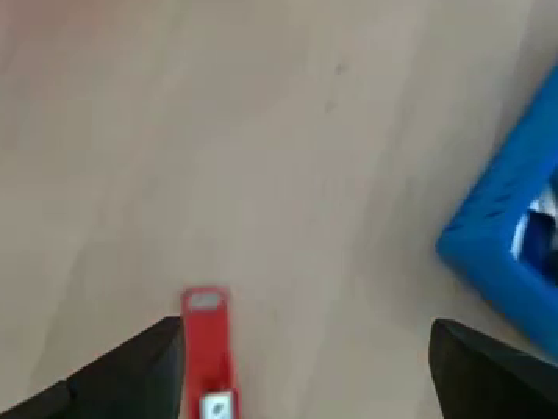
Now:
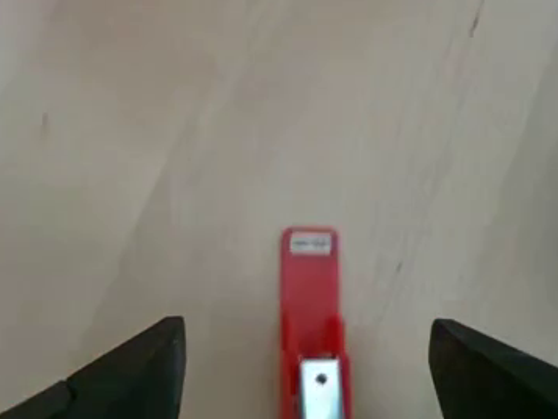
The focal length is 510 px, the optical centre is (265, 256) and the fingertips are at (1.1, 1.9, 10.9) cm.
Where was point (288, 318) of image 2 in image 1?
[189, 363]
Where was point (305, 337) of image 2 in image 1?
[203, 377]
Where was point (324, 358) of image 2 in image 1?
[219, 392]
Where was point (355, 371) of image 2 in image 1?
[244, 397]
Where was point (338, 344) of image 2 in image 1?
[229, 380]
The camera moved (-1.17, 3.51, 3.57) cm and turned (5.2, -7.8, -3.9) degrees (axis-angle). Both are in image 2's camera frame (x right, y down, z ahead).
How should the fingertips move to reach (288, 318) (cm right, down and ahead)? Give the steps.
Match in image 1: (189, 363)
Lens distortion: small
With the camera's turn undone = (189, 363) rotated by (-5.2, 7.8, 3.9) degrees = (249, 408)
Parallax in y = 408 − 318 = 90 px
Pixels from centre = 408 − 256 = 152 px
Depth = (focal length × move down − pixels from centre × move ahead) / parallax = (510 × 3.51 − 152 × 3.57) / 90 = (1790.1 − 542.64) / 90 = 1247.46 / 90 = 13.9 cm
Right of the camera = (x − centre x) × depth / focal length = (288 − 265) × 13.9 / 510 = 0.6 cm
Down from the camera = (y − centre y) × depth / focal length = (318 − 256) × 13.9 / 510 = 1.7 cm
Offset = (right, down, depth) − fingertips = (0.6, 1.7, 13.9) − (1.1, 1.9, 10.9) = (-0.5, -0.2, 3.0) cm
If I closed now, would that point be between the fingertips? no
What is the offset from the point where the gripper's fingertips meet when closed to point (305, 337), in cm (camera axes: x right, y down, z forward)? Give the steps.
Match in image 1: (203, 377)
Lens distortion: small
With the camera's turn undone = (203, 377) rotated by (-5.2, 7.8, 3.9) degrees = (262, 424)
Parallax in y = 424 − 337 = 87 px
Pixels from centre = 424 − 256 = 168 px
Depth = (focal length × move down − pixels from centre × move ahead) / parallax = (510 × 3.51 − 168 × 3.57) / 87 = (1790.1 − 599.76) / 87 = 1190.34 / 87 = 13.7 cm
Right of the camera = (x − centre x) × depth / focal length = (305 − 265) × 13.7 / 510 = 1.1 cm
Down from the camera = (y − centre y) × depth / focal length = (337 − 256) × 13.7 / 510 = 2.2 cm
Offset = (right, down, depth) − fingertips = (1.1, 2.2, 13.7) − (1.1, 1.9, 10.9) = (0.0, 0.3, 2.8) cm
If I closed now, would that point be between the fingertips? no
